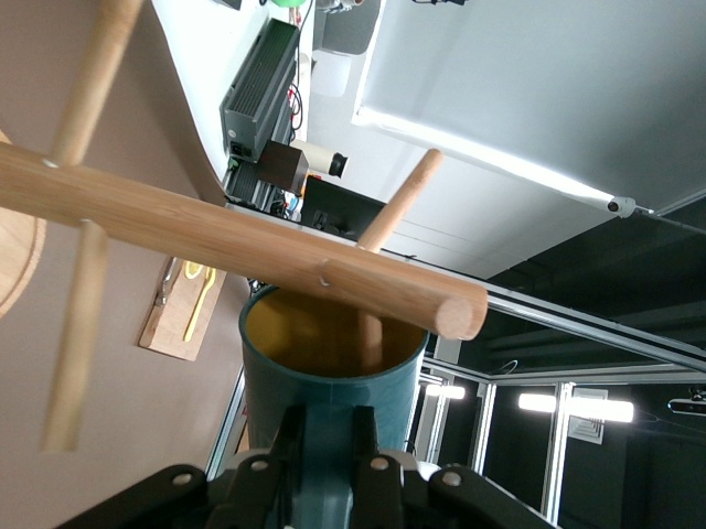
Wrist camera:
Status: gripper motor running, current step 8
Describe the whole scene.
A black gripper at the bottom of the view holds a teal mug, and a wooden pole with several pegs crosses in front of it. On the left is a plain brownish surface with a small wooden board that has yellow hooks on it. Behind are electronic equipment, metal framing and bright strip lights, all seen at a tilted angle.
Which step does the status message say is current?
The current step is 8.
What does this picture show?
A robot gripper holds a blue-green mug near a wooden stand with round pegs, with a metal frame and strip lights in the background.
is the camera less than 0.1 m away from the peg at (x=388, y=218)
No
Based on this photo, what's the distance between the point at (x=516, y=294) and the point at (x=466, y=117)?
2.49 m
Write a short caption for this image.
A gripper holding a mug by a wooden peg rack.
